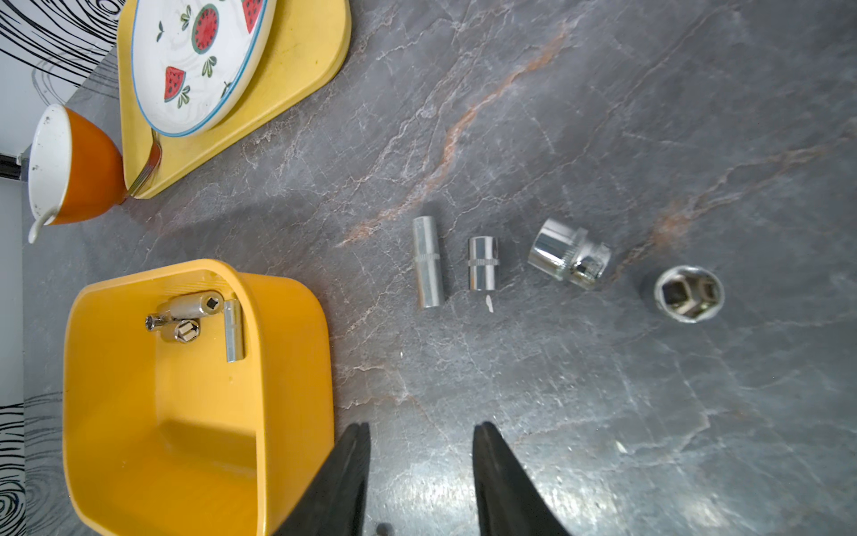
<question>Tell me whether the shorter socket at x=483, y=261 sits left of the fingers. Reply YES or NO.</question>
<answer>NO</answer>
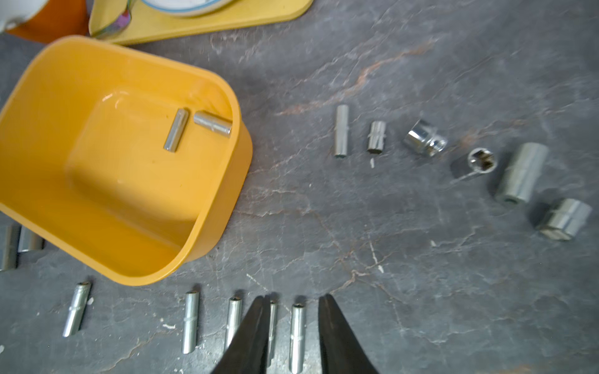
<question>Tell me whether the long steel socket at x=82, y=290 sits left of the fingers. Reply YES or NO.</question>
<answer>YES</answer>
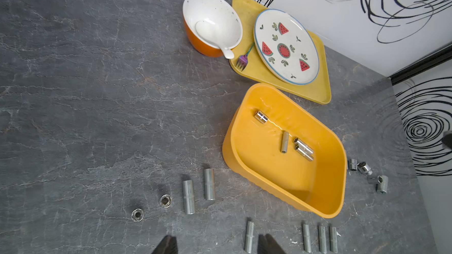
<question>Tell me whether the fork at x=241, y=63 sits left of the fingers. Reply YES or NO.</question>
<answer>NO</answer>
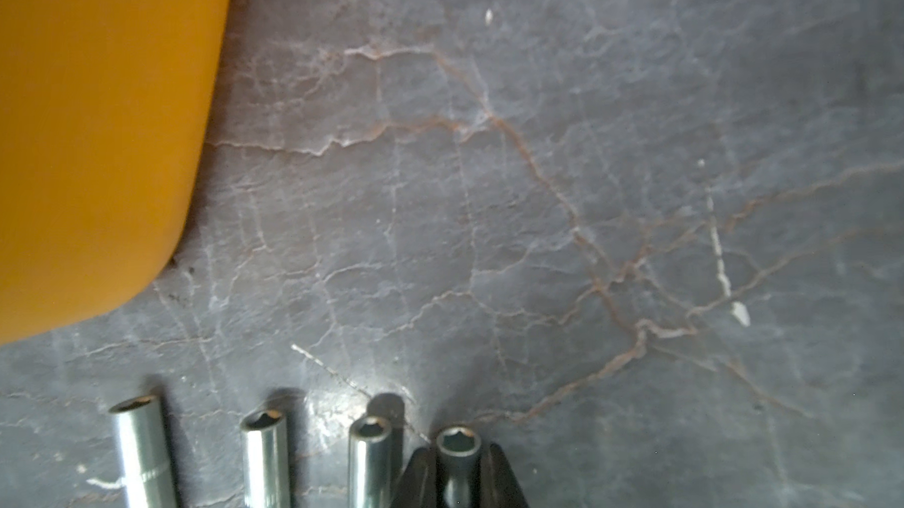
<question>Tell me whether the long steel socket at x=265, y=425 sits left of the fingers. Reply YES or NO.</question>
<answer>YES</answer>
